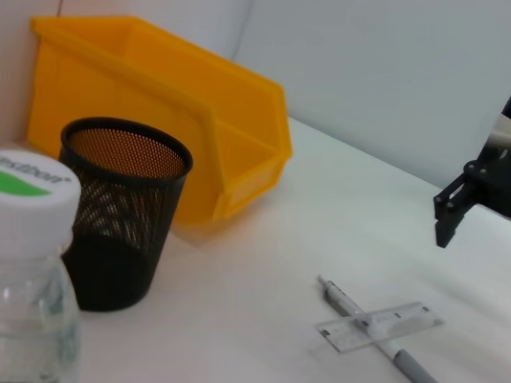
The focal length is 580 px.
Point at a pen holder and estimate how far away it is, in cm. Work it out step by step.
Pixel: (109, 277)
Edges: (125, 121), (125, 306)
Size in the image = 306 - 121 = 185 px
Physical size ≈ 12.5 cm
Distance = focal length × physical size / size in the image = 580 × 12.5 / 185 = 39.2 cm
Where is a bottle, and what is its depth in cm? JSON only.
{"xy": [39, 189], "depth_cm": 16.1}
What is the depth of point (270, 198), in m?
0.62
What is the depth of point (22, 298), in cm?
17.2
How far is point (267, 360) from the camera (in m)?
0.39
